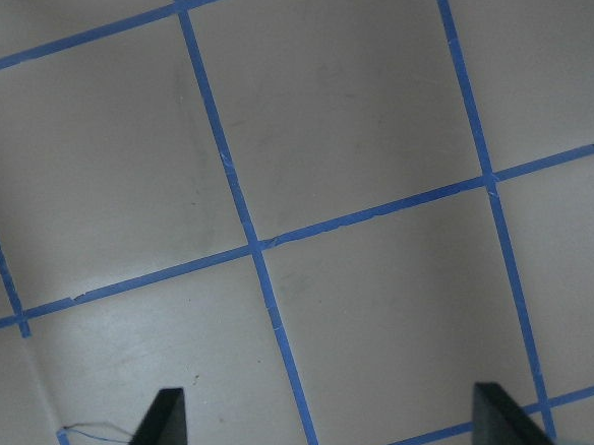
Please tell me the depth of the surface at column 68, row 225 as seen from the camera. Roughly is fine. 0.46 meters
Please tell me the depth of the surface at column 23, row 425 as seen from the camera. Roughly is fine. 0.48 meters
I want to know how far the surface at column 441, row 191 is from the camera. Roughly is fine. 0.46 meters
Depth of the surface at column 340, row 216 from the viewer? Roughly is fine. 0.46 meters
